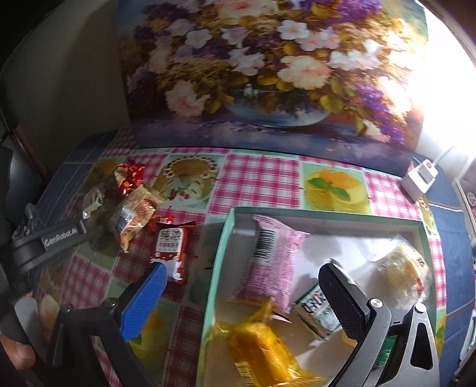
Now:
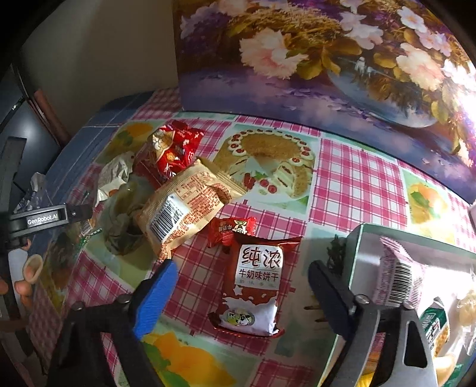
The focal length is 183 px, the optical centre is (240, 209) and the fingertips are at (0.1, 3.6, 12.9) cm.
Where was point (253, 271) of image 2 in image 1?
[166, 242]
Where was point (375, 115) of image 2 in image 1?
[268, 126]
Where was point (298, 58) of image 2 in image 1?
[204, 98]
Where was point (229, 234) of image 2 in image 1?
[155, 225]
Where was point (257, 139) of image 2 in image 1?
[181, 164]
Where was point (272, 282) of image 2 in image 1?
[175, 248]
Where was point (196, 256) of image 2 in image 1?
[142, 243]
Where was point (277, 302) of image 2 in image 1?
[178, 259]
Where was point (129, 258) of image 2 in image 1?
[105, 251]
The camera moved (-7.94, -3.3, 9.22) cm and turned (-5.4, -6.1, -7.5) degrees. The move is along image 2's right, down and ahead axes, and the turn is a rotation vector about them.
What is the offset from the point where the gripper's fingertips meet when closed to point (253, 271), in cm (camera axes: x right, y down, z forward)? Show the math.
Same point in image 1: (166, 242)
Lens distortion: too large to triangulate
Estimated depth ≈ 12.2 cm
Right of the camera ≈ 0.9 cm
Down from the camera ≈ 4.3 cm
From the fingertips = (right, down, depth) - fingertips = (0.9, 4.3, 12.2) - (0.1, 3.6, 12.9) = (0.8, 0.7, -0.7) cm
Between the fingers? yes
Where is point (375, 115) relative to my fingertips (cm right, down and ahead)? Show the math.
Same point in image 1: (268, 126)
Lens distortion: too large to triangulate
Estimated depth ≈ 16.3 cm
Right of the camera ≈ 17.3 cm
Down from the camera ≈ -12.0 cm
From the fingertips = (right, down, depth) - fingertips = (17.3, -12.0, 16.3) - (0.1, 3.6, 12.9) = (17.2, -15.6, 3.4) cm
Between the fingers? no
